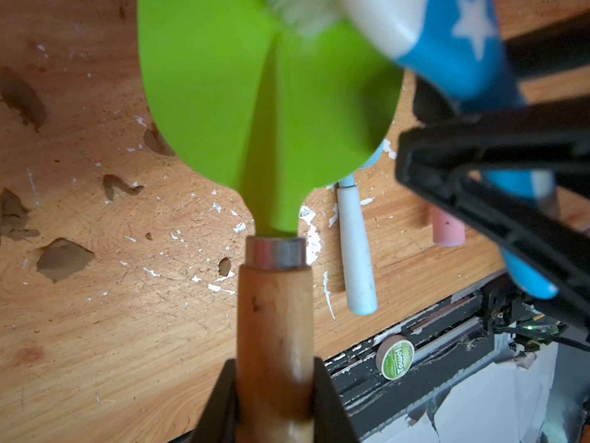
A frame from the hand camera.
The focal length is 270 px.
Please identify which of the spot at pixel 40,47 and the green trowel @ 213,88 is nearest the camera. the green trowel @ 213,88
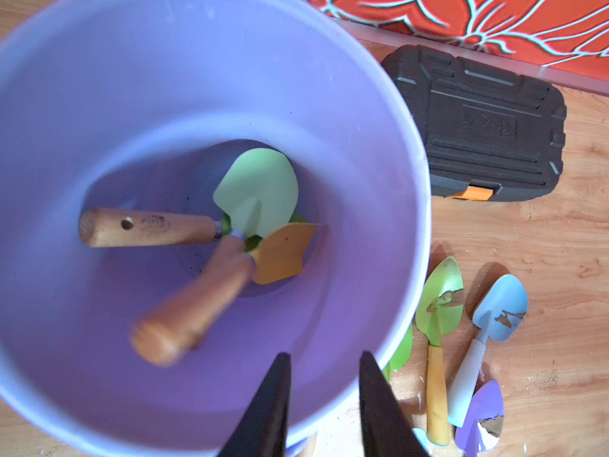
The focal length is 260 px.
Please identify which of the spot at pixel 561,125 and the spot at pixel 262,43 is nearest the camera. the spot at pixel 262,43
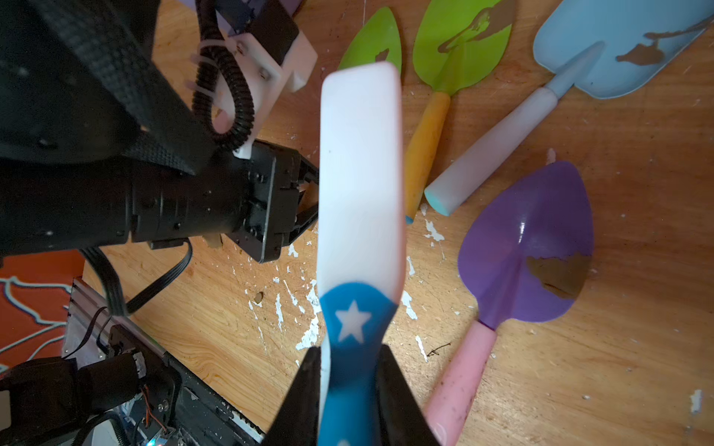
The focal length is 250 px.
Please identify which of the brush @ 359,174 and the spot at pixel 156,187 is nearest the camera. the brush @ 359,174
